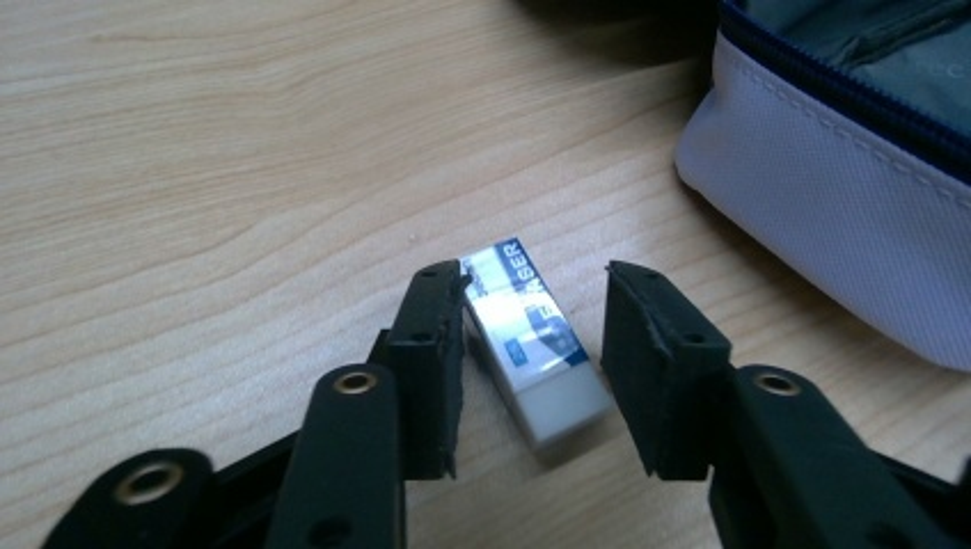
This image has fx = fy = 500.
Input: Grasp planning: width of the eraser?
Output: 0.017 metres.
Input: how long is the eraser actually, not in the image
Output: 0.040 metres.
